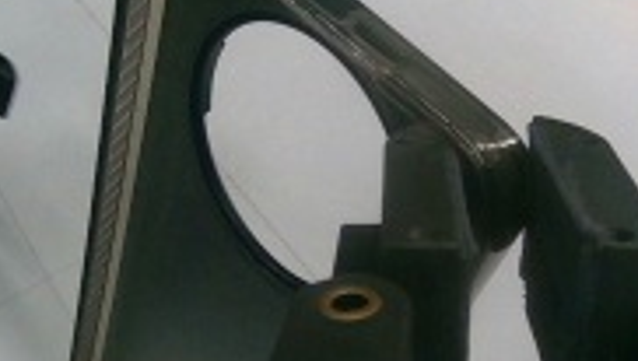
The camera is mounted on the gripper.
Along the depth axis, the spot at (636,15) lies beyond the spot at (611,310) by 35.1 cm.
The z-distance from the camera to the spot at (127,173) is 17.0 cm.
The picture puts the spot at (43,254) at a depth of 37.2 cm.
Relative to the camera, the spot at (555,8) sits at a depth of 43.8 cm.
